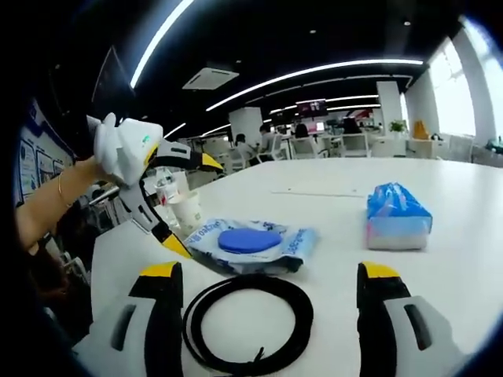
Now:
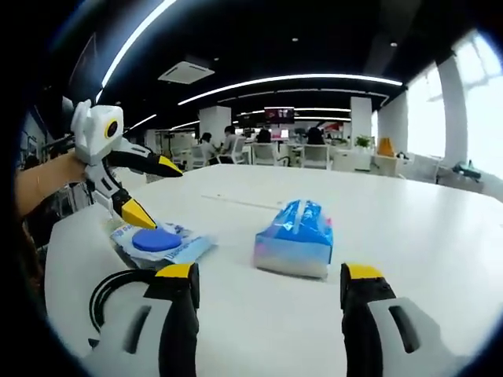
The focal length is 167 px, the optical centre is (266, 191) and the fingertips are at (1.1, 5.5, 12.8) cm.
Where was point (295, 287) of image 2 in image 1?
[407, 260]
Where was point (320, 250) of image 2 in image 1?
[423, 222]
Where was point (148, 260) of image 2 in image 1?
[256, 262]
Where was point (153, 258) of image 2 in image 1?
[265, 259]
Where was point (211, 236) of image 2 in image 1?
[315, 228]
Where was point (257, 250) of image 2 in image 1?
[369, 232]
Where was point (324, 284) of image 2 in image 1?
[426, 254]
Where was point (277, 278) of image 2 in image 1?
[389, 254]
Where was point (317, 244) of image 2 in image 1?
[421, 216]
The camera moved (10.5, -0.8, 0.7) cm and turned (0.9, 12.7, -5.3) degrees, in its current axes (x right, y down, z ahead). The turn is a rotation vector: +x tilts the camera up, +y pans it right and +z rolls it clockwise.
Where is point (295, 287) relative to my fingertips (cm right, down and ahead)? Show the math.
Same point in image 1: (407, 260)
Lens distortion: too large to triangulate
Depth by eye ~ 17.8 cm
Right of the camera ~ 3.6 cm
Down from the camera ~ 11.8 cm
From the fingertips = (right, down, depth) - fingertips = (3.6, 11.8, 17.8) - (1.1, 5.5, 12.8) = (2.5, 6.3, 5.0) cm
Is that point where the fingertips would close? no
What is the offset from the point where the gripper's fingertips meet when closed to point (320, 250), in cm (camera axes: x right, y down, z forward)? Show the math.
Same point in image 1: (423, 222)
Lens distortion: too large to triangulate
Depth by eye ~ 17.8 cm
Right of the camera ~ 6.2 cm
Down from the camera ~ 6.9 cm
From the fingertips = (right, down, depth) - fingertips = (6.2, 6.9, 17.8) - (1.1, 5.5, 12.8) = (5.1, 1.4, 5.0) cm
Is that point where the fingertips would close? no
